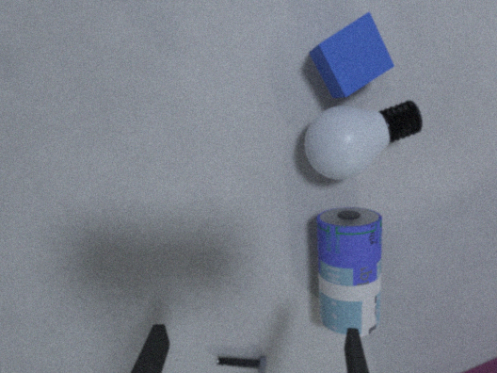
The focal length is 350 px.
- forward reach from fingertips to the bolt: 0.043 metres
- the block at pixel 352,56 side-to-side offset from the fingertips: right by 0.038 metres
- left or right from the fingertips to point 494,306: right
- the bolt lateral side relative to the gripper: left
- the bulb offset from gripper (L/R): right by 0.041 metres
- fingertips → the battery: 0.063 metres
